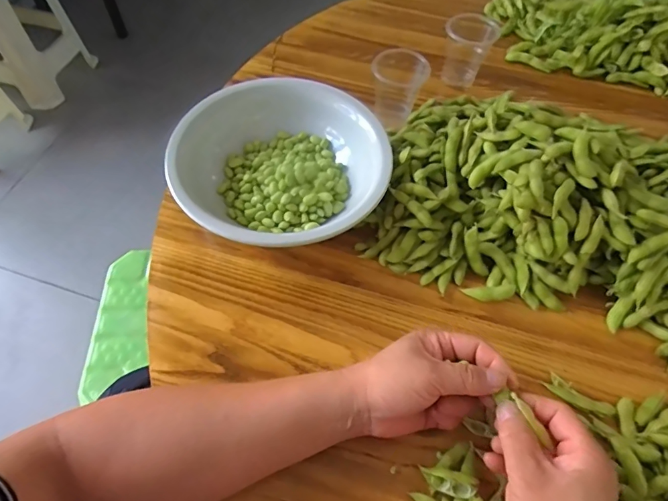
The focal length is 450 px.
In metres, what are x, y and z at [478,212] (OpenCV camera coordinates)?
(0.149, -0.039, 0.466)

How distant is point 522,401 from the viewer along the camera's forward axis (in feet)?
1.053

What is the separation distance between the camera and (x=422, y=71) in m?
0.517

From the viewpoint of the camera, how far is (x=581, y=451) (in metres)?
0.289

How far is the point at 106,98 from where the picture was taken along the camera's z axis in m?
1.610

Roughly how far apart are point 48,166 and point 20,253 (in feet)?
1.165

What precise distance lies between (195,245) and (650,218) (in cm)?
43.3

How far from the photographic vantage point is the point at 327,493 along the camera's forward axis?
1.161 feet

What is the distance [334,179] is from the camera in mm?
487

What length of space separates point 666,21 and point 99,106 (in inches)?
64.52

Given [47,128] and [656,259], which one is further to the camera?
[47,128]

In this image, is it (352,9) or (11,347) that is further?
(11,347)

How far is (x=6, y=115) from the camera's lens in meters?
1.359

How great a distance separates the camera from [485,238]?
18.03 inches

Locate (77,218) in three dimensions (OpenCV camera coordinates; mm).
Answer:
(-779, -99, 1339)

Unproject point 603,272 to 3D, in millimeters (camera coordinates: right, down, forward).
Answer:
(267, 22, 452)

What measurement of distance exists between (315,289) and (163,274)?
0.155 meters

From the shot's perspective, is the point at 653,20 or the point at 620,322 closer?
the point at 620,322

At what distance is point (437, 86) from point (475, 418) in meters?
0.450

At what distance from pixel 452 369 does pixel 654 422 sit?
7.86 inches

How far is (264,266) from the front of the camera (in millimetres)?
459

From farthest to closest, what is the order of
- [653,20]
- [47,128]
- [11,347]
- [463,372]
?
1. [47,128]
2. [11,347]
3. [653,20]
4. [463,372]

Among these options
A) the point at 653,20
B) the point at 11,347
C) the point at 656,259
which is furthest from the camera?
the point at 11,347
